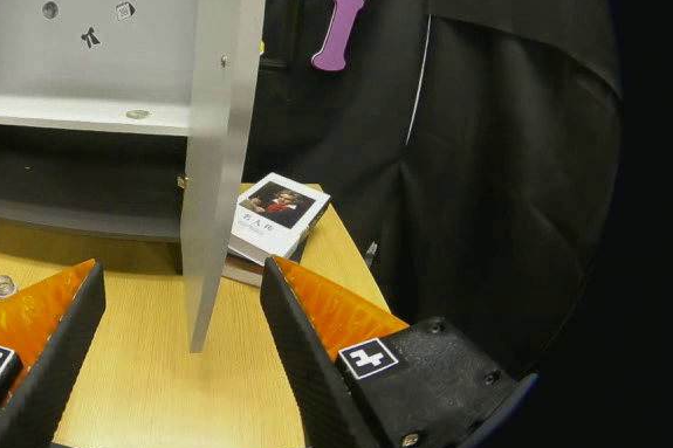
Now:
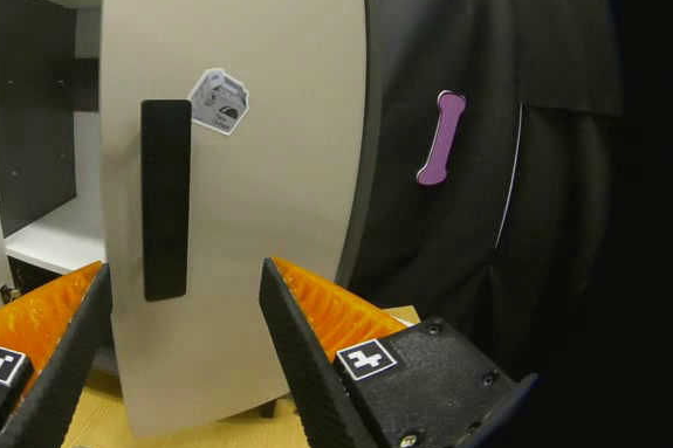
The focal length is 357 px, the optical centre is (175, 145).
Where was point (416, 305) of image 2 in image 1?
[326, 189]
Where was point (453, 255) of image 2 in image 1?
[359, 141]
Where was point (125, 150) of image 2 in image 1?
moved
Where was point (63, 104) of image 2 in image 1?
out of view
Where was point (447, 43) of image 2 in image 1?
out of view
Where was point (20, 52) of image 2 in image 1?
out of view
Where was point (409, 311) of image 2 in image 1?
[317, 191]
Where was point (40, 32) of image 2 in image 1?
out of view
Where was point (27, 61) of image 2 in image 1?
out of view
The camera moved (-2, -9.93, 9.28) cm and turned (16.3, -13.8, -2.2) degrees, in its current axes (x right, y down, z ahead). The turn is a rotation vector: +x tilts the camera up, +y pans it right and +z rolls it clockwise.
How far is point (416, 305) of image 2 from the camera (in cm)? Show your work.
Same point in image 1: (326, 189)
Lens distortion: too large to triangulate
Depth by eye ≈ 83.7 cm
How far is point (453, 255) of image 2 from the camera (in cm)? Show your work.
Same point in image 1: (359, 141)
Lens distortion: too large to triangulate
Depth by eye ≈ 77.6 cm
